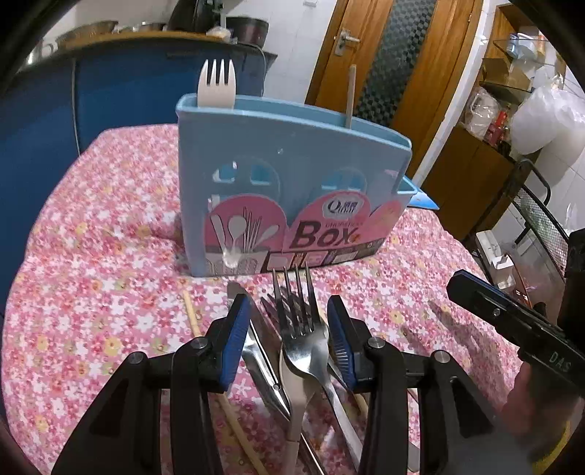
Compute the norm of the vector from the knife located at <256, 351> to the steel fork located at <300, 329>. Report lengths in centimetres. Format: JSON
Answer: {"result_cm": 3.0}
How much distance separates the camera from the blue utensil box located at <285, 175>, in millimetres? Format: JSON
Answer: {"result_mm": 113}
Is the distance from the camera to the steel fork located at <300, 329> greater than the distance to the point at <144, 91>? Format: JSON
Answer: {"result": false}
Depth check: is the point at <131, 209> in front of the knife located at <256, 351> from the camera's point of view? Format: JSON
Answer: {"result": false}
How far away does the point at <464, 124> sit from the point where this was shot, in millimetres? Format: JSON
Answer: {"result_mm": 850}
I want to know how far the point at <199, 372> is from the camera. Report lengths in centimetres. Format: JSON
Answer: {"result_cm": 6.1}
